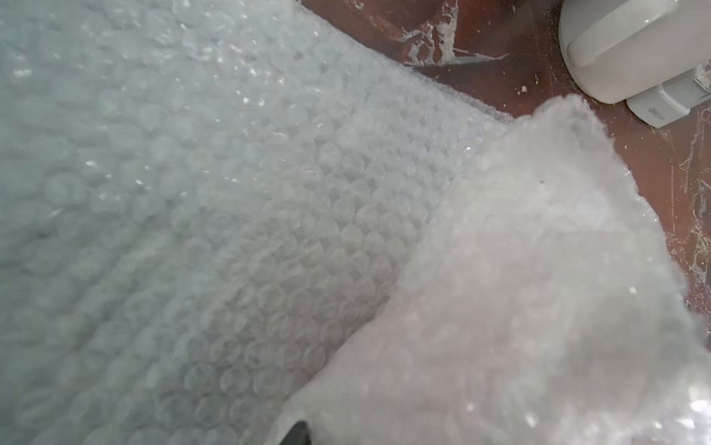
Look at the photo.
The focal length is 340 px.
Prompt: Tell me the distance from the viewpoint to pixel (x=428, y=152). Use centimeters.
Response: 16.9 centimeters.

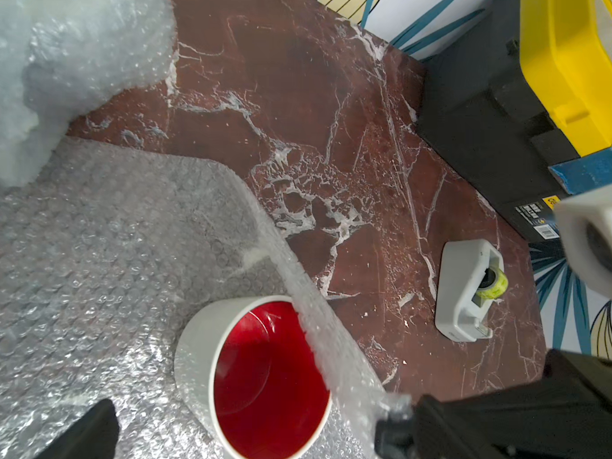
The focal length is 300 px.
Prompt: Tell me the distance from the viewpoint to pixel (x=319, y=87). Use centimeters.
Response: 35.8 centimeters.

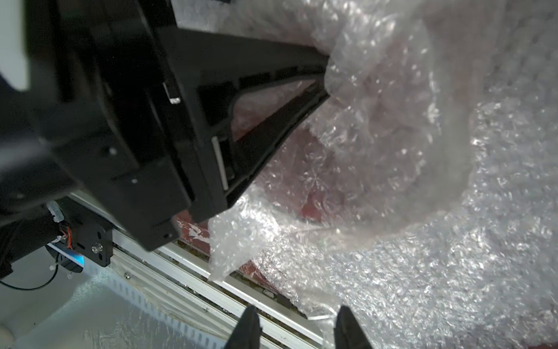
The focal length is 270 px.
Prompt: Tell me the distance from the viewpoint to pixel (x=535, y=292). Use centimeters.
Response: 18.0 centimeters.

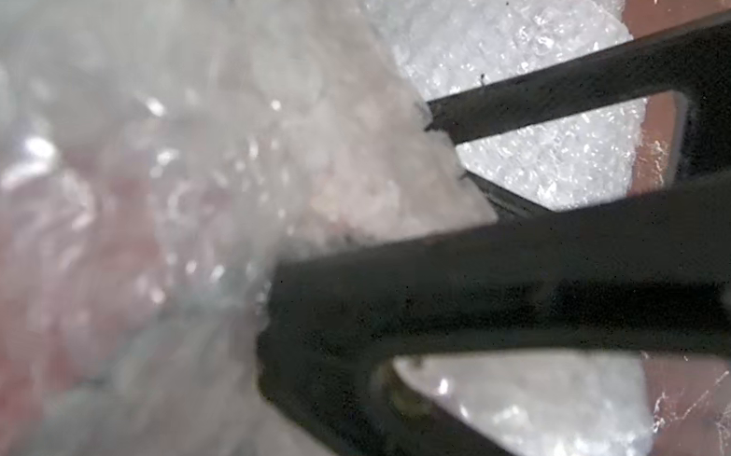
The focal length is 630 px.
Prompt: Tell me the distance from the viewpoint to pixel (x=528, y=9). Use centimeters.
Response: 22.3 centimeters.

